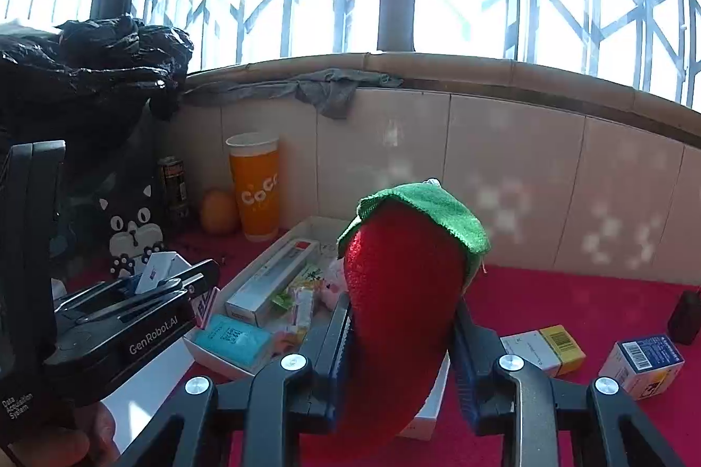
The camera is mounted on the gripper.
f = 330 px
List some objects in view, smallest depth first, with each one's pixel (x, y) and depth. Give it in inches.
blue and white box: [645, 367], 8.9 in
teal packet: [240, 343], 10.7 in
yellow and white box: [553, 349], 11.8 in
black cat figure: [135, 236], 15.5 in
orange paper cup: [253, 157], 17.1 in
black can: [171, 171], 18.4 in

